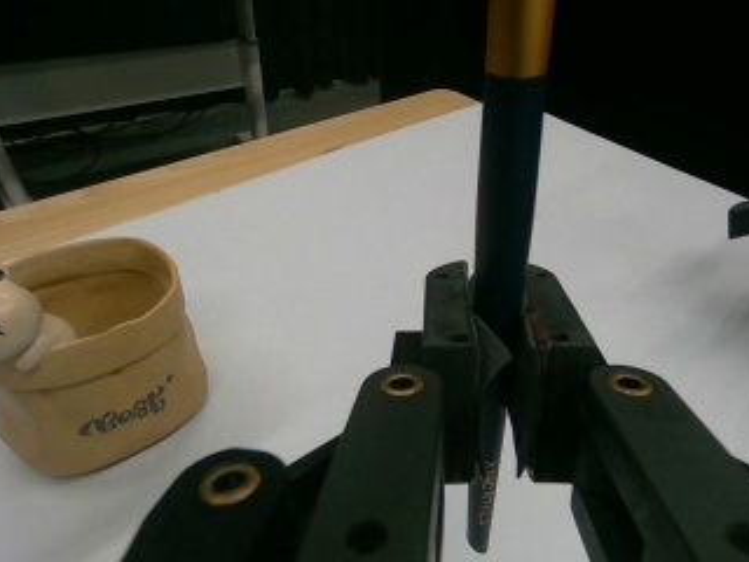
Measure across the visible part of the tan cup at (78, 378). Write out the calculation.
Actual size ≈ 9.8 cm
Opposite edges: (42, 251), (104, 467)
Size in the image = sqrt((104 - 42)^2 + (467 - 251)^2) = 225 px
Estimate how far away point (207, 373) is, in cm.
25.3
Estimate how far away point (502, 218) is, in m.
0.084
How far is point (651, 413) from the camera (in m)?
0.066
